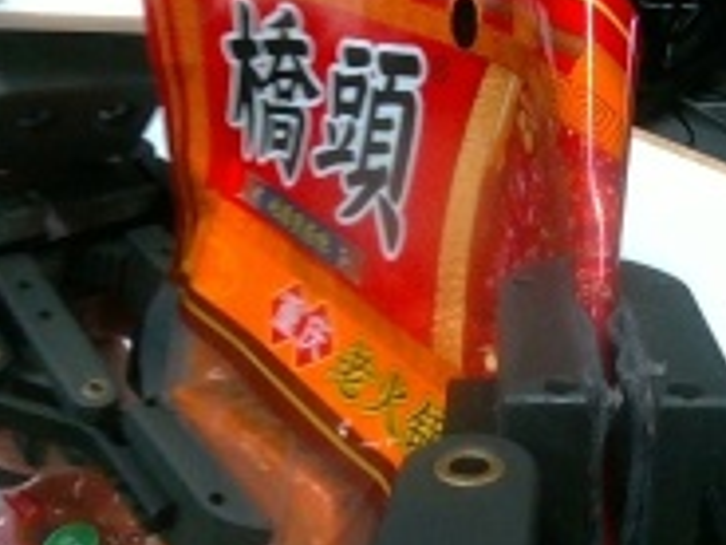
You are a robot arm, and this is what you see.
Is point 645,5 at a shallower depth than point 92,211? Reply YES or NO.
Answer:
NO
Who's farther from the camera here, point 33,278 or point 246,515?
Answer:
It's point 33,278.
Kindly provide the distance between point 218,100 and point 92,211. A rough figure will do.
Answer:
About 3 in, straight-line.
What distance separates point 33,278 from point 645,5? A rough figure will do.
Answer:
Roughly 72 in in a straight line.
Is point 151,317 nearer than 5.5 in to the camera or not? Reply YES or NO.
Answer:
NO
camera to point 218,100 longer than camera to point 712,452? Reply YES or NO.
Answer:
YES
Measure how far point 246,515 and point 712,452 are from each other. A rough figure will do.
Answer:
5 in
